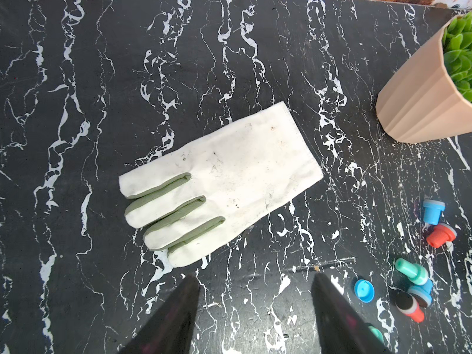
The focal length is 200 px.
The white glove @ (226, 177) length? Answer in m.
~0.250 m
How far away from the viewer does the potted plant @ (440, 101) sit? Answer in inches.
~9.3 in
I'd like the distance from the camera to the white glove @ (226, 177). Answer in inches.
~10.7 in
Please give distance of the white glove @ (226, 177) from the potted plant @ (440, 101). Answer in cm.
~27.8 cm
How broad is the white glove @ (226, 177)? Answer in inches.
~5.3 in
